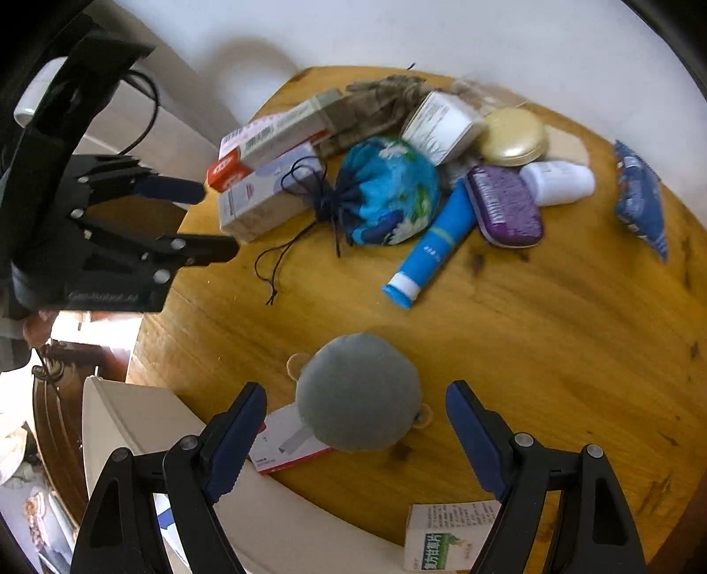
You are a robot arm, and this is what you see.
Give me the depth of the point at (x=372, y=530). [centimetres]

about 14.3 centimetres

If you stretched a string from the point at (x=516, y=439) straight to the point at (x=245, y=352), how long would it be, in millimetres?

about 187 millimetres

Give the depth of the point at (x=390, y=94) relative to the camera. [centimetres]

about 17.9 centimetres

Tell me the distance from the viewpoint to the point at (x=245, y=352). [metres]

about 0.195 metres

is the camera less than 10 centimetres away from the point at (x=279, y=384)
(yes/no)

no

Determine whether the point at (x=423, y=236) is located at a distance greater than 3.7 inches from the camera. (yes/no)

yes

